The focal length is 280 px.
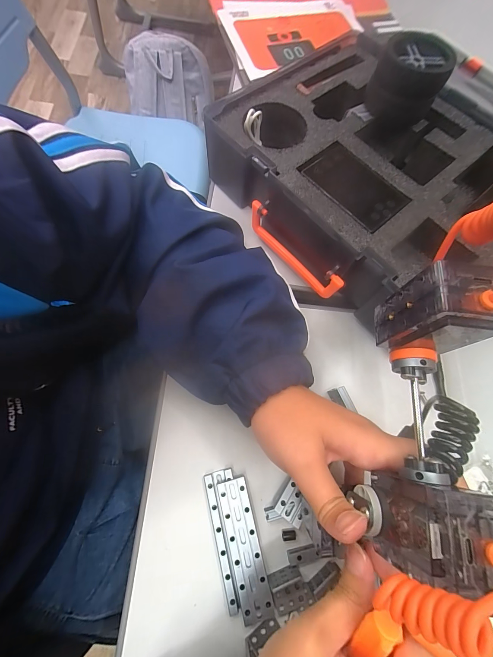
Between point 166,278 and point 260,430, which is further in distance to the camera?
point 166,278

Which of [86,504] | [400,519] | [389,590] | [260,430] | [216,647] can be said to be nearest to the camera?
[389,590]

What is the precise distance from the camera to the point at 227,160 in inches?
11.11

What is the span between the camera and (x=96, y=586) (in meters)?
0.33

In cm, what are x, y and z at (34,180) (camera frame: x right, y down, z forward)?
(-12.8, -8.9, 16.7)

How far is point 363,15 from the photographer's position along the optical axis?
17.64 inches

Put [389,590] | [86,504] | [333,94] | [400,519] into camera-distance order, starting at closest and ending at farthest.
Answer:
[389,590] → [400,519] → [333,94] → [86,504]

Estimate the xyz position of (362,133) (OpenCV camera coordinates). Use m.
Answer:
(0.119, -0.199, 0.284)

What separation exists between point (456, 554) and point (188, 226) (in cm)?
25.0

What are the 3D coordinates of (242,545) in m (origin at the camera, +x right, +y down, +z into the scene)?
(-0.003, 0.169, 0.217)

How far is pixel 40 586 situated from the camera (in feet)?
1.04

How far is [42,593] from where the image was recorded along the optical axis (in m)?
0.32

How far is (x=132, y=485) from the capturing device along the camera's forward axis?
14.56 inches

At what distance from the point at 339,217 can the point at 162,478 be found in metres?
0.27

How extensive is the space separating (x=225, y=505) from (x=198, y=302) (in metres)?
0.17

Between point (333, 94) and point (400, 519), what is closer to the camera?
point (400, 519)

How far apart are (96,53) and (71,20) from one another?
314 mm

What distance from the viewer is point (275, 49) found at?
0.40 m

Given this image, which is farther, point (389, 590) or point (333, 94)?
point (333, 94)

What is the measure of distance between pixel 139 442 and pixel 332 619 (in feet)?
1.04

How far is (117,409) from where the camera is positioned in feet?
1.24

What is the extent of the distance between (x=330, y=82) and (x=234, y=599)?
0.49m

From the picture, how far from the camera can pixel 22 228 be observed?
0.16 m
